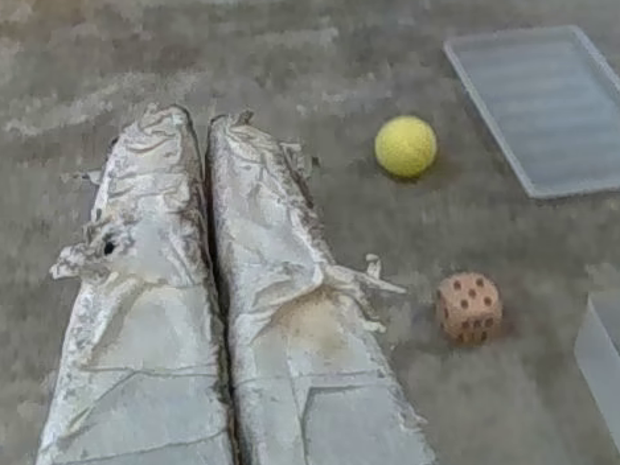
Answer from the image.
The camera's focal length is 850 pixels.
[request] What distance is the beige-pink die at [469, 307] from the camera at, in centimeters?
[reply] It's about 84.7 centimeters away.
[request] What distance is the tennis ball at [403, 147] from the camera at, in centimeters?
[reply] It's about 96.8 centimeters away.
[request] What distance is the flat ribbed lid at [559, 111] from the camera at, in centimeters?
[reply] It's about 110.0 centimeters away.
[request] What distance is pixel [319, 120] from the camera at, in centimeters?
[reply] It's about 105.1 centimeters away.
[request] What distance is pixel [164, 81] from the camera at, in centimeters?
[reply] It's about 106.9 centimeters away.
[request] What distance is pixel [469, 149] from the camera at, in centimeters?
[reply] It's about 104.6 centimeters away.
